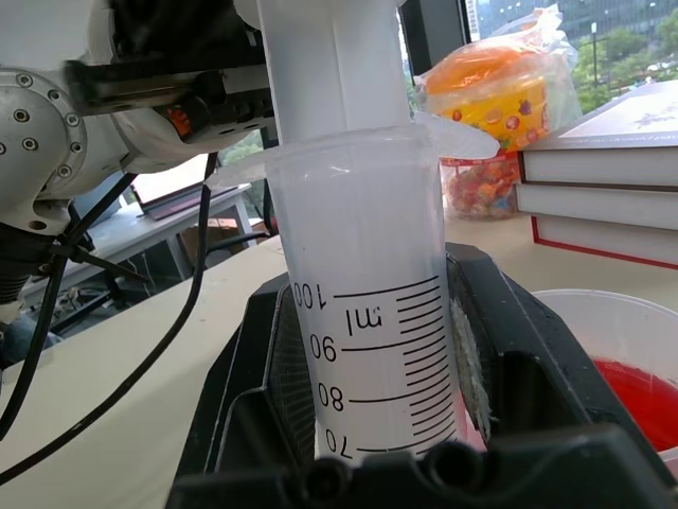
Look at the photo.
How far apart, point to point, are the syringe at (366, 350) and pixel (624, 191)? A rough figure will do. 336 millimetres.
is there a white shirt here No.
